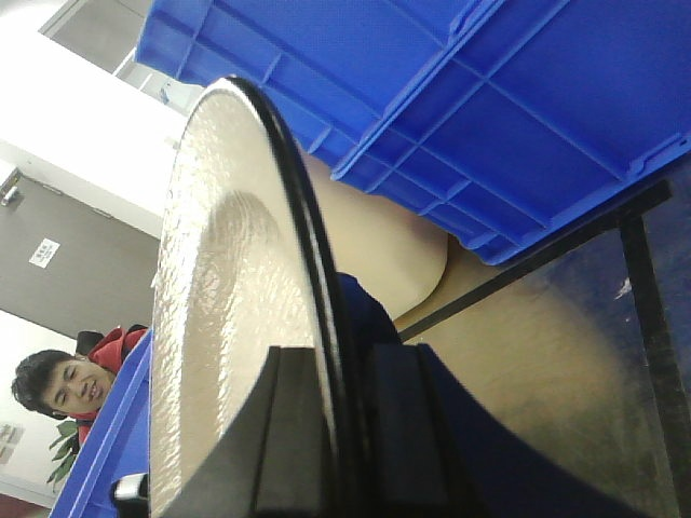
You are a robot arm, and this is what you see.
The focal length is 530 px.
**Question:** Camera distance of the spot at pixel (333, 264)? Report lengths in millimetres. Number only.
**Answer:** 99

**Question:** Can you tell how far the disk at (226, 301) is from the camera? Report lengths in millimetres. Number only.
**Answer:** 229

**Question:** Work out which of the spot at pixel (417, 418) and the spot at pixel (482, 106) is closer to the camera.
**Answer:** spot at pixel (417, 418)

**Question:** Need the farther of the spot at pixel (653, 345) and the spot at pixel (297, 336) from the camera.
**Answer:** spot at pixel (653, 345)

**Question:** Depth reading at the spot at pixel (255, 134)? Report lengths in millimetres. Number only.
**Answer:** 153

